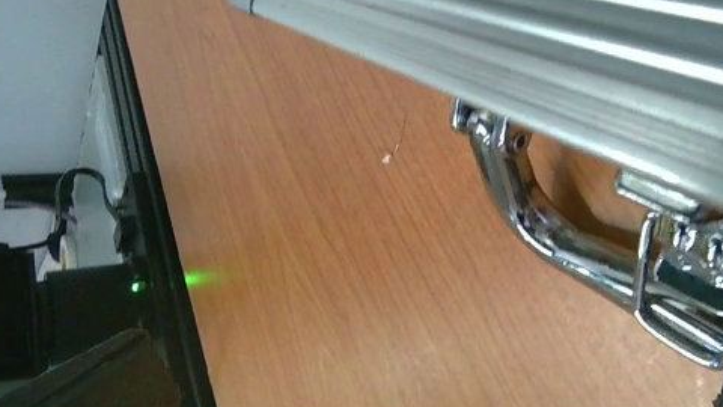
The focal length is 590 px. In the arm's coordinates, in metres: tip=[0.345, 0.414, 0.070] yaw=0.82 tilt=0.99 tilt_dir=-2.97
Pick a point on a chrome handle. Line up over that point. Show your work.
Chrome handle: pixel (690, 291)
Spot straight below the gripper: (631, 325)
Gap right in the picture: about 0.024 m
Gap up in the picture: about 0.012 m
Picture right, in the arm's axes = (cos(yaw), sin(yaw)) = (cos(0.82), sin(0.82)) = (0.682, 0.731)
Picture up, in the arm's axes = (-sin(yaw), cos(yaw)) = (-0.731, 0.682)
Move = gap right * picture right + gap up * picture up = 0.024 * (0.682, 0.731) + 0.012 * (-0.731, 0.682) = (0.008, 0.026) m
Goal = tip + move = (0.345, 0.414) + (0.008, 0.026) = (0.353, 0.440) m
Length of the move = sqrt(0.008^2 + 0.026^2) = 0.027 m
Lined up before the move (within 0.02 m)? 0.027 >= 0.02, so no
